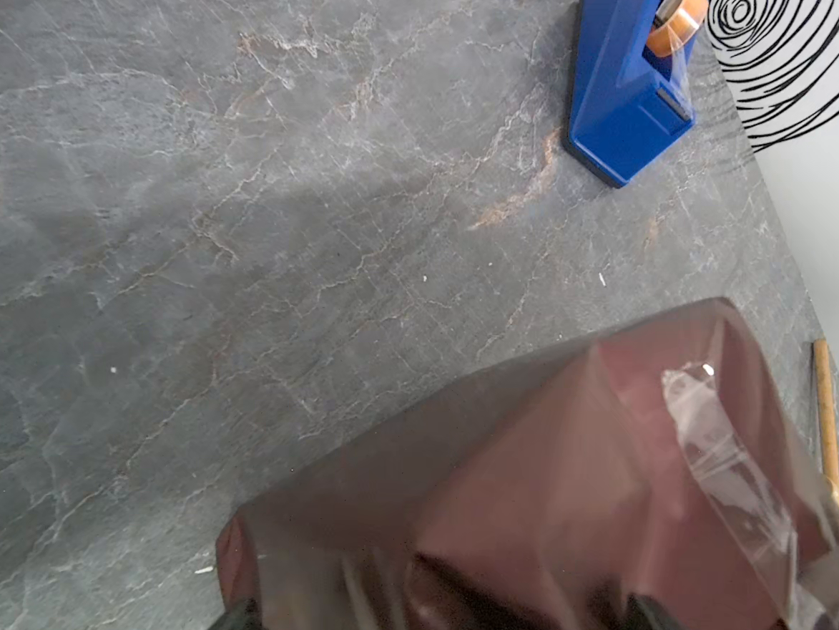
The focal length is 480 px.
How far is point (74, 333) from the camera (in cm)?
16.2
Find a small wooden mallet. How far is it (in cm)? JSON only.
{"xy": [828, 427], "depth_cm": 45.7}
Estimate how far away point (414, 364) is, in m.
0.233
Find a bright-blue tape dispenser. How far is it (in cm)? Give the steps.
Pixel: (631, 70)
Opposite edges: (573, 49), (687, 62)
Span in pixels = √((687 − 573)² + (62 − 49)²) = 115 px
Real span ≈ 8.0 cm
Depth = focal length × real span / span in pixels = 480 × 8.0 / 115 = 33.4 cm
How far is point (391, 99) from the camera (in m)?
0.260
